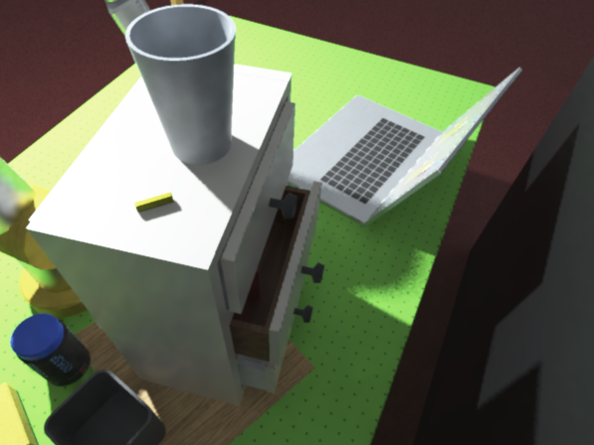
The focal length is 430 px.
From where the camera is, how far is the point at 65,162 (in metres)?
0.930

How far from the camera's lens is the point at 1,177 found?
50.9 centimetres

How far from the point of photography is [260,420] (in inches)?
23.94

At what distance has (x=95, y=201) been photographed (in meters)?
0.372

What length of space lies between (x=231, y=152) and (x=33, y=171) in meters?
0.705

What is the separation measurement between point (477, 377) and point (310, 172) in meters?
0.542

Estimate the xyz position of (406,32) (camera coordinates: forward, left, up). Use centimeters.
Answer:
(265.6, -64.9, 113.1)

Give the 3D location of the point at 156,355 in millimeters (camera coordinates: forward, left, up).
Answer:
(527, 178, -168)

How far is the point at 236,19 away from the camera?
4.437ft

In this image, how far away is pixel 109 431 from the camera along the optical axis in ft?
1.919

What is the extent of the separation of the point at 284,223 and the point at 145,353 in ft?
0.896

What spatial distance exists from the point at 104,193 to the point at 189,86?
127 mm

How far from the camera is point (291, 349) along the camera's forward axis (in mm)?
680

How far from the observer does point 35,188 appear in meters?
0.592

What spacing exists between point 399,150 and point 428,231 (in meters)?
0.222

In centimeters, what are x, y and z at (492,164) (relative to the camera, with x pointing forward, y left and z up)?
(194.7, -86.0, 25.4)

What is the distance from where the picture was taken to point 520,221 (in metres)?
1.056
